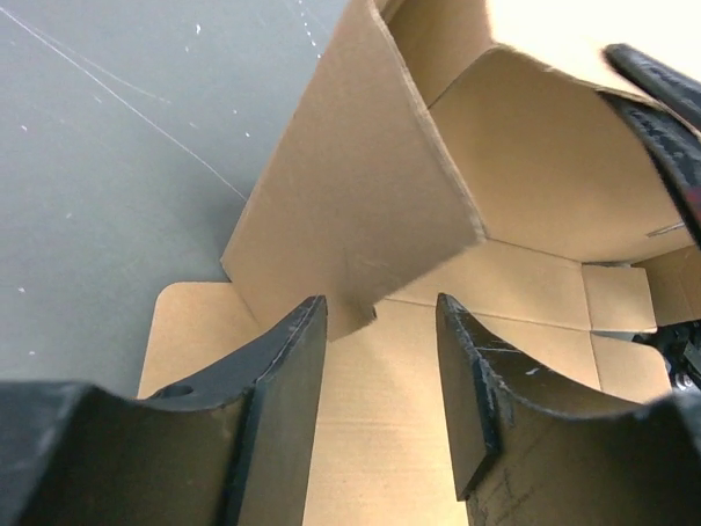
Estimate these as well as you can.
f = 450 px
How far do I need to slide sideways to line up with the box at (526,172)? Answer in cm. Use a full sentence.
Relative to the jaws, the side-to-side position of the box at (526,172) is 8.0 centimetres right.

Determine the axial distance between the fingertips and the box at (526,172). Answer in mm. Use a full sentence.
Projected onto the approach axis, the distance from the fingertips to the box at (526,172) comes to 110 millimetres.

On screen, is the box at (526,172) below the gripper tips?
No.

